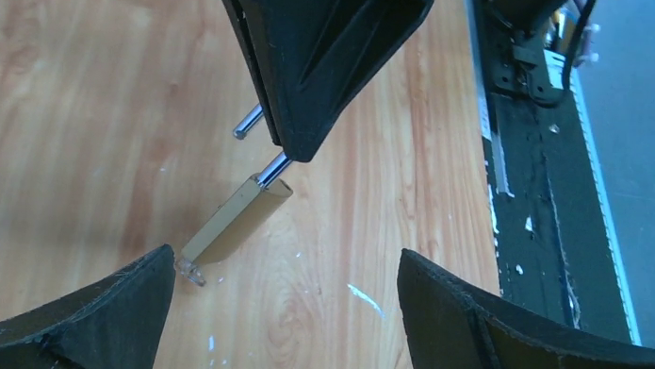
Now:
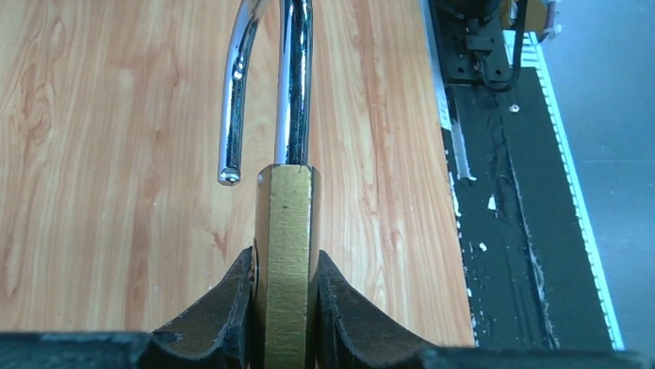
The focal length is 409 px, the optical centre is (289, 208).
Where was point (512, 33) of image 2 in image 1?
[551, 54]
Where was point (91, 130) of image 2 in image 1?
[91, 69]
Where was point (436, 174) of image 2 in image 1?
[476, 184]
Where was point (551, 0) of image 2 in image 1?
[588, 29]
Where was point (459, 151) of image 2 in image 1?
[498, 164]
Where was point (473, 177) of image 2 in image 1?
[511, 194]
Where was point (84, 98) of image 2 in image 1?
[86, 30]
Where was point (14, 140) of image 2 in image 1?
out of view
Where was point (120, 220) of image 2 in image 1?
[116, 182]
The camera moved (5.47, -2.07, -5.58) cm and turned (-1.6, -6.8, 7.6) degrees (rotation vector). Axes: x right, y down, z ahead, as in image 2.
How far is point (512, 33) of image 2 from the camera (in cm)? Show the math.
Same point in image 1: (551, 54)
Lens distortion: small
Corrected for the turn = (551, 54) rotated by (1.6, 6.8, -7.6) degrees = (603, -14)
Shift in x = 603 - 512 = 91 px
Pixels from centre = 603 - 289 = 314 px
Depth = (focal length × move right - pixels from centre × move ahead) / shift = (409 × 5.47 - 314 × (-5.58)) / 91 = (2237.23 - (-1752.12)) / 91 = 3989.35 / 91 = 43.8 cm
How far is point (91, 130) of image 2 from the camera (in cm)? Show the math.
Same point in image 1: (91, 69)
Lens distortion: small
Corrected for the turn = (91, 69) rotated by (1.6, 6.8, -7.6) degrees = (130, 87)
Shift in y = 87 - 130 = -43 px
Pixels from centre = 87 - 208 = -121 px
Depth = (focal length × move down - pixels from centre × move ahead) / shift = (409 × (-2.07) - (-121) × (-5.58)) / (-43) = (-846.63 - 675.18) / (-43) = -1521.81 / (-43) = 35.4 cm
